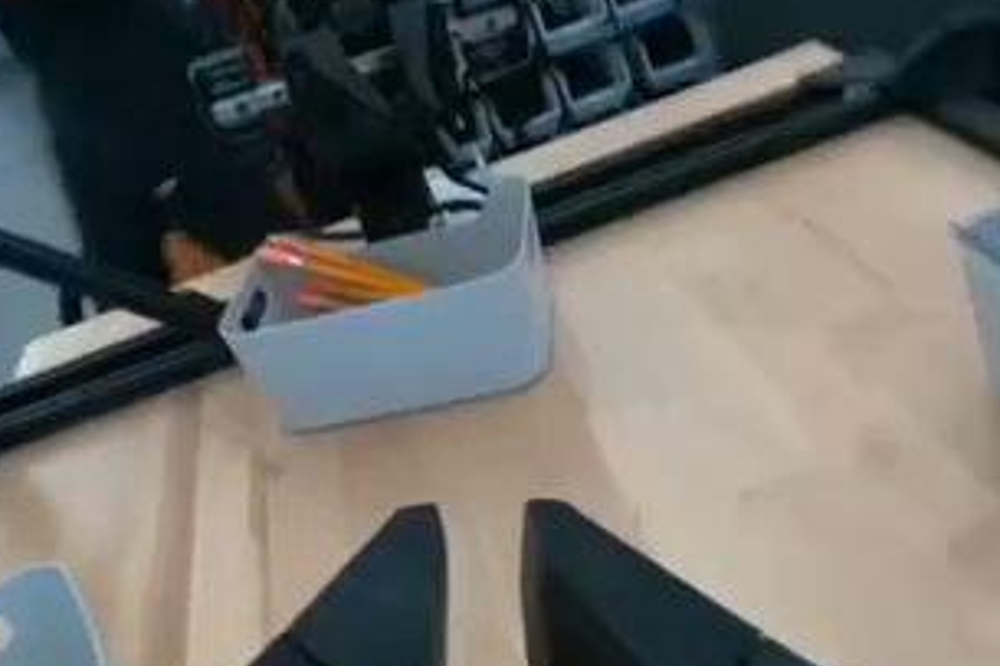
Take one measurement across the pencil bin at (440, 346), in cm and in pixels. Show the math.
Actual size ≈ 18.6 cm
Opposite edges: (249, 378), (542, 270)
Size in pixels = √((542 - 249)² + (378 - 270)²) = 312 px
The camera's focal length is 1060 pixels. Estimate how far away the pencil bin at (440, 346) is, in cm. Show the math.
Depth = focal length × actual size / size in pixels = 1060 × 18.6 / 312 = 63.2 cm
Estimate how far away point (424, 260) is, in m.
0.707
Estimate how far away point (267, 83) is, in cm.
57.8
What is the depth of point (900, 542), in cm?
43.8
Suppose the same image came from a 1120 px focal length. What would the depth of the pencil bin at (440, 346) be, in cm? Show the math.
Depth = focal length × actual size / size in pixels = 1120 × 18.6 / 312 = 66.8 cm
